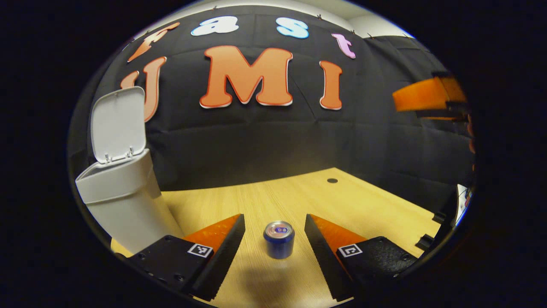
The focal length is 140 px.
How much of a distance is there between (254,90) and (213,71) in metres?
0.202

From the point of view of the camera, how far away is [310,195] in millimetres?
534

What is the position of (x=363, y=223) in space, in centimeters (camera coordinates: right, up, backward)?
(29.3, -24.8, -31.7)

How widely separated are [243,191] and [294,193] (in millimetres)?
231

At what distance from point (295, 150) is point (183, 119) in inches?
20.77

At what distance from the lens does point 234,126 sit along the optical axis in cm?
53.1

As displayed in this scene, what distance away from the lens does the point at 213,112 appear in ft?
1.593

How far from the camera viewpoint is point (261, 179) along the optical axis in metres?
0.660

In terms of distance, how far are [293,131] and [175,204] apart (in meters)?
0.657

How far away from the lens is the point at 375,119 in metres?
0.693

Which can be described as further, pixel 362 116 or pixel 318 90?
pixel 362 116

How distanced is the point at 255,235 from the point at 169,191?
554 millimetres

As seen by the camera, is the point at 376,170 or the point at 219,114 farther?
the point at 376,170

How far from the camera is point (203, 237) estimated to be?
0.280ft

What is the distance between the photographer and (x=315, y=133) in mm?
631

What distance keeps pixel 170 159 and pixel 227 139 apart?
0.305 metres

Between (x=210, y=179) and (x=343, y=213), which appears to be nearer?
(x=343, y=213)

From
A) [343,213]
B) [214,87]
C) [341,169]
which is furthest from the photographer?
[341,169]

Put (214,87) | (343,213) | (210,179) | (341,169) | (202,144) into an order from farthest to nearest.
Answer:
(341,169) → (210,179) → (202,144) → (214,87) → (343,213)

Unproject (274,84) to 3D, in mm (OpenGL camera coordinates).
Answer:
(5, 332, -494)

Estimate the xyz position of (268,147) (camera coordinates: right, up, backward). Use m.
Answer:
(-0.019, 0.041, -0.601)

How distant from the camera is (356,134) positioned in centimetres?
69.7

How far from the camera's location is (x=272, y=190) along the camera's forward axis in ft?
1.940
